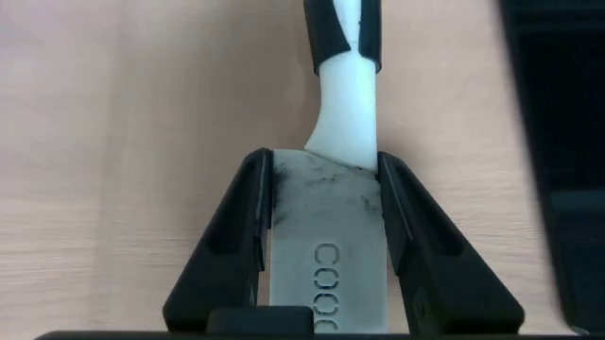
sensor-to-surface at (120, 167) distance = 17.2 centimeters
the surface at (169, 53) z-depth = 19.3 centimeters
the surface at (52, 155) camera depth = 17.6 centimeters
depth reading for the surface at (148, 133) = 17.7 centimeters
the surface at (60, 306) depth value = 15.2 centimeters
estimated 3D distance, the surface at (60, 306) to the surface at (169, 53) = 15.2 centimeters
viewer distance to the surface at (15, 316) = 15.1 centimeters
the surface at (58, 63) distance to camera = 19.4 centimeters
